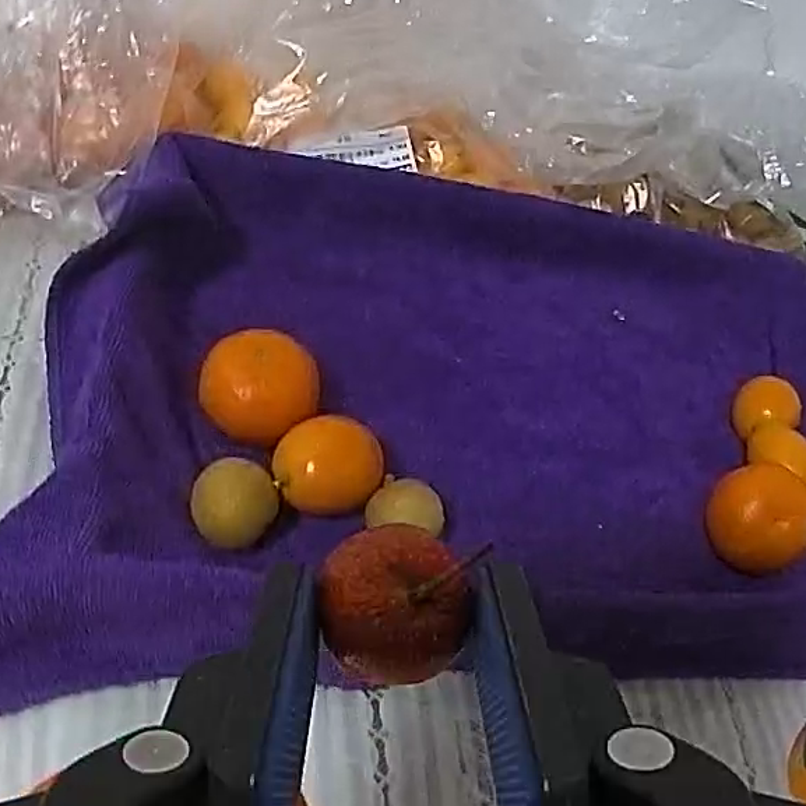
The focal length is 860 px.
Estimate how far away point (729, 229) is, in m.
0.446
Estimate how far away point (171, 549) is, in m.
0.236
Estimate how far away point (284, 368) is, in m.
0.280
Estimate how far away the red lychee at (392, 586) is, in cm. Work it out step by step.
Actual size ≈ 2.3 cm
Edges: (386, 525), (403, 683)
Size in the image = sqrt((403 - 386)^2 + (683 - 525)^2) = 159 px
Distance from the camera = focal length * actual size / size in the image = 860 * 2.3 / 159 = 12.4 cm
